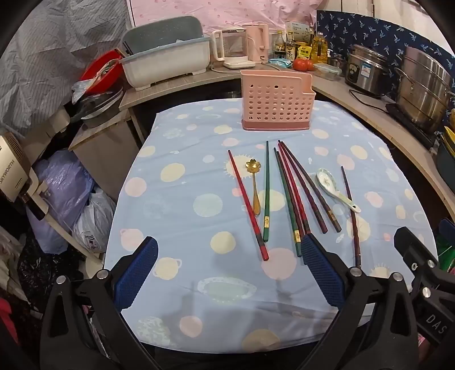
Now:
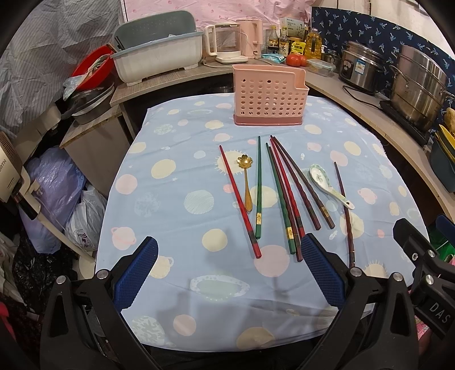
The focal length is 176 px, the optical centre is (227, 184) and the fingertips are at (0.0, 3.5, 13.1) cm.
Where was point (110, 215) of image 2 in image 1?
[119, 217]
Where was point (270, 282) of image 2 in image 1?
[277, 284]
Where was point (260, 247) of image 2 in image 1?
[267, 250]
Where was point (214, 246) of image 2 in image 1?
[222, 248]
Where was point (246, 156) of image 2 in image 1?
[254, 161]
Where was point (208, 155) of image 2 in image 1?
[217, 159]
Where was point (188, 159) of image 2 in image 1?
[198, 163]
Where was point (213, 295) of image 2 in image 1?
[221, 297]
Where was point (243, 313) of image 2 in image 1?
[249, 315]
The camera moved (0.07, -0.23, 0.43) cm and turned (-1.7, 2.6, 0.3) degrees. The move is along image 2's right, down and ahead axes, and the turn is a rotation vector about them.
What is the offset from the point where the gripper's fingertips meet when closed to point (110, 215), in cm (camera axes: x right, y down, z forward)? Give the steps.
Same point in image 1: (119, 217)
Lens distortion: too large to triangulate
Estimated depth ≈ 25.7 cm
Right of the camera ≈ -20.8 cm
Down from the camera ≈ 5.4 cm
Offset = (right, down, depth) - fingertips = (-20.8, 5.4, 25.7) - (0.0, 3.5, 13.1) = (-20.8, 1.9, 12.6) cm
Would the fingertips close on that exact spot? no
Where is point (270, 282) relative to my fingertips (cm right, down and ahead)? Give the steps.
Same point in image 1: (277, 284)
Lens distortion: too large to triangulate
Estimated depth ≈ 19.5 cm
Right of the camera ≈ 5.4 cm
Down from the camera ≈ 12.4 cm
Offset = (right, down, depth) - fingertips = (5.4, 12.4, 19.5) - (0.0, 3.5, 13.1) = (5.4, 8.9, 6.4) cm
Would the fingertips close on that exact spot? no
